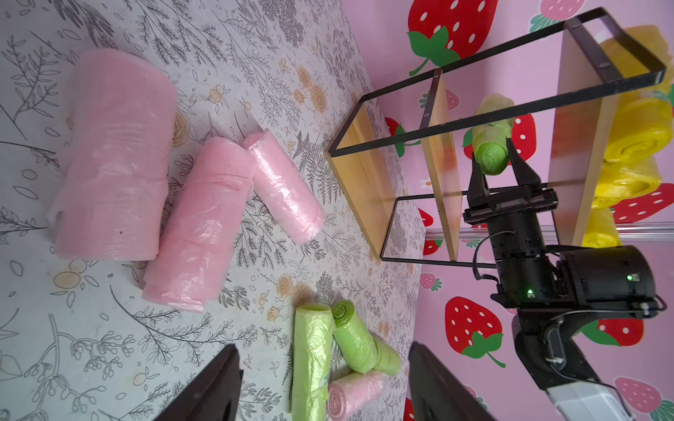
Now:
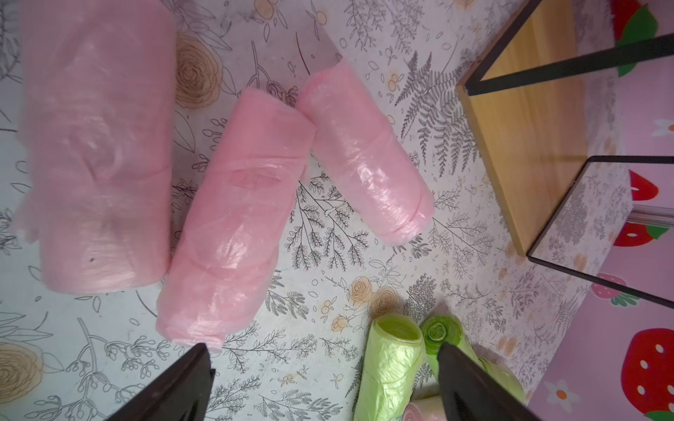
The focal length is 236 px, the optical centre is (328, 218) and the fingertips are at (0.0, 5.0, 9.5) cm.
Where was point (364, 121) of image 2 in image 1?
[283, 162]
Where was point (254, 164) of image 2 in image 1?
[224, 179]
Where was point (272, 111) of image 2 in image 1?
[233, 149]
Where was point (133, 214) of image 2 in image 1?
[147, 204]
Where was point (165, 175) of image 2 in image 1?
[163, 183]
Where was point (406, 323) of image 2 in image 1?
[319, 305]
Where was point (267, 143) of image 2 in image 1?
[231, 167]
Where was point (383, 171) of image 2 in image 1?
[295, 191]
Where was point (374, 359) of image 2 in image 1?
[302, 334]
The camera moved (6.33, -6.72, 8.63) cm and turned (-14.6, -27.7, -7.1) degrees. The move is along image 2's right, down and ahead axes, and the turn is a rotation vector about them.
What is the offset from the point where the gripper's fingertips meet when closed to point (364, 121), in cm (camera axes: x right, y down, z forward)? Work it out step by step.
Same point in image 1: (283, 162)
Lens distortion: small
Corrected for the turn = (283, 162) rotated by (14.6, 27.7, 7.1) degrees = (414, 90)
Disparity in x = 414 - 364 = 50 px
Pixels from centre = 414 - 328 = 86 px
Depth = (focal length * move right - pixels from centre * move ahead) / disparity = (236 * 6.33 - 86 * 8.63) / 50 = (1493.88 - 742.18) / 50 = 751.7 / 50 = 15.0 cm
Right of the camera ≈ 2.3 cm
Down from the camera ≈ -5.8 cm
Offset = (right, down, depth) - fingertips = (2.3, -5.8, 15.0) - (0.0, 5.0, 9.5) = (2.3, -10.8, 5.5) cm
Between the fingers? no
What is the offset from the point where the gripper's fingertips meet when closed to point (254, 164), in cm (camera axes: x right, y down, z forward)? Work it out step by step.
Same point in image 1: (224, 179)
Lens distortion: small
Corrected for the turn = (224, 179) rotated by (14.6, 27.7, 7.1) degrees = (351, 112)
Disparity in x = 351 - 254 = 97 px
Pixels from centre = 351 - 328 = 23 px
Depth = (focal length * move right - pixels from centre * move ahead) / disparity = (236 * 6.33 - 23 * 8.63) / 97 = (1493.88 - 198.49) / 97 = 1295.39 / 97 = 13.4 cm
Right of the camera ≈ -4.2 cm
Down from the camera ≈ -2.8 cm
Offset = (right, down, depth) - fingertips = (-4.2, -2.8, 13.4) - (0.0, 5.0, 9.5) = (-4.2, -7.8, 3.9) cm
Between the fingers? no
